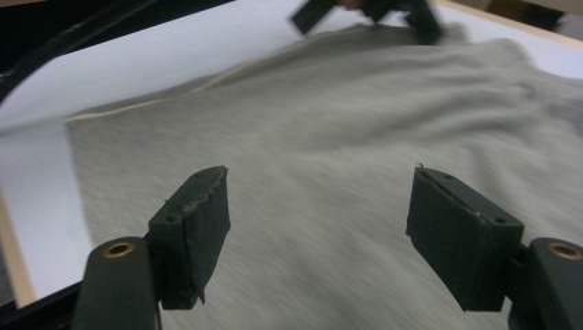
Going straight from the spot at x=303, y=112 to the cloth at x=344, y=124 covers 3.6cm.
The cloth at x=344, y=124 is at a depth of 24.2cm.
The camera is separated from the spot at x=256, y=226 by 18.3cm.
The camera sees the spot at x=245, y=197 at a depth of 19.6cm.
